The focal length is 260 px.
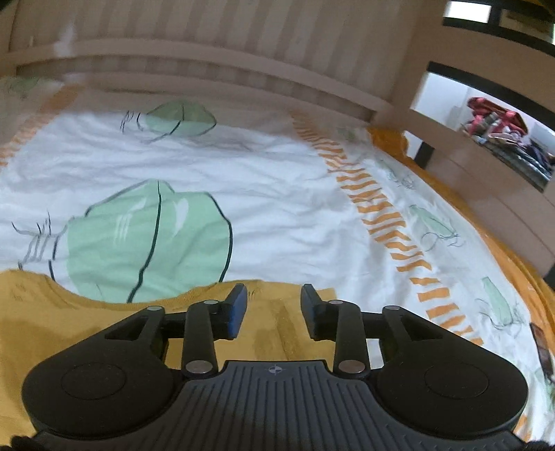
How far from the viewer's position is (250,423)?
43mm

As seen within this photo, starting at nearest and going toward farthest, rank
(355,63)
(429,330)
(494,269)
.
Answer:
(429,330) < (494,269) < (355,63)

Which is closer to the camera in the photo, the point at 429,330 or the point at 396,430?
the point at 396,430

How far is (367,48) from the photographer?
87.6 centimetres

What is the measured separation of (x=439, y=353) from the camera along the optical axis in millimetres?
59

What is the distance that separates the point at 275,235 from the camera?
0.350m

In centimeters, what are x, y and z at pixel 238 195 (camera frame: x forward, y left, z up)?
(39.3, 5.5, 5.7)

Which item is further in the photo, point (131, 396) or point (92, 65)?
point (92, 65)

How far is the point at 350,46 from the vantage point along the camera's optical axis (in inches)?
33.94

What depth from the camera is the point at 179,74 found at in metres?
0.787

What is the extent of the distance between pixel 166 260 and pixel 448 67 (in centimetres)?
118.8

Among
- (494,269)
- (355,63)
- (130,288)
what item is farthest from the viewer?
(355,63)

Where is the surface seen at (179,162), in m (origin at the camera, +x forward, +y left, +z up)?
(0.428, 0.170, 0.126)

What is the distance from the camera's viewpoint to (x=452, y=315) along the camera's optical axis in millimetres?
310

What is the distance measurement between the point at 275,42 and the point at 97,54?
2.257ft

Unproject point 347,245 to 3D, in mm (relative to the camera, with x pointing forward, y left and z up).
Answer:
(386, -112, -20)

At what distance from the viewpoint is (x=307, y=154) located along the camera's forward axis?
0.634 meters

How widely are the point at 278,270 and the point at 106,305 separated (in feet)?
0.643

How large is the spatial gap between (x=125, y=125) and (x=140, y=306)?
510mm

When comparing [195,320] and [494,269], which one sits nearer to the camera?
[195,320]

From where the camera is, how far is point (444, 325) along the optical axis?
0.946 feet

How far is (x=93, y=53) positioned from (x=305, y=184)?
918 mm

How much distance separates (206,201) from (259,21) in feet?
2.766
